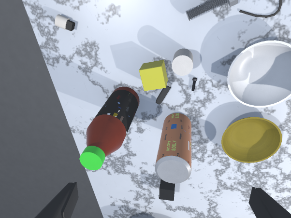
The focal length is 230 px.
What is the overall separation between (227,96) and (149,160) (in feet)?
0.710

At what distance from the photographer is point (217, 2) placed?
1.065ft

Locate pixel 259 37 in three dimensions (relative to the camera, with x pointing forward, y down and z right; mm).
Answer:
(354, -109, 173)

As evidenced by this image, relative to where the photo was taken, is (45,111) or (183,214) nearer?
(183,214)

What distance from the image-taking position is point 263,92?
1.256 feet

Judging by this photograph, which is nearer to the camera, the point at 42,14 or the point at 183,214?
the point at 42,14

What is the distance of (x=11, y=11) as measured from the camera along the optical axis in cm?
137.5

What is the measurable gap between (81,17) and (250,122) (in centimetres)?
34.6

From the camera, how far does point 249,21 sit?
346mm

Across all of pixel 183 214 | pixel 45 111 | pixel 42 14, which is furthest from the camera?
pixel 45 111

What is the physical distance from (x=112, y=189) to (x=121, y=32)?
14.97 inches

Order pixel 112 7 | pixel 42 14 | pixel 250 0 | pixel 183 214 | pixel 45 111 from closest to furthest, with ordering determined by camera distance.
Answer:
pixel 250 0 → pixel 112 7 → pixel 42 14 → pixel 183 214 → pixel 45 111

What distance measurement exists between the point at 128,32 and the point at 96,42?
6.0cm

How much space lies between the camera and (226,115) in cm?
42.4

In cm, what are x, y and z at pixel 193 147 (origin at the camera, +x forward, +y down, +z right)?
(47.1, 7.9, 9.7)

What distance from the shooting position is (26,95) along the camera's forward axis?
1651 mm

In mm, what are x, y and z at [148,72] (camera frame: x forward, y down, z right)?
(371, -58, 5)

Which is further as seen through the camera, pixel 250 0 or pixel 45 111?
pixel 45 111

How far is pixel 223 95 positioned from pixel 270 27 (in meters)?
0.124

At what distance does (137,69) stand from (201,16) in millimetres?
134

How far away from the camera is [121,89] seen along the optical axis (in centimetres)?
41.9

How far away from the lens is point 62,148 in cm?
183.6

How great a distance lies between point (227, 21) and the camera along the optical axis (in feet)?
1.152
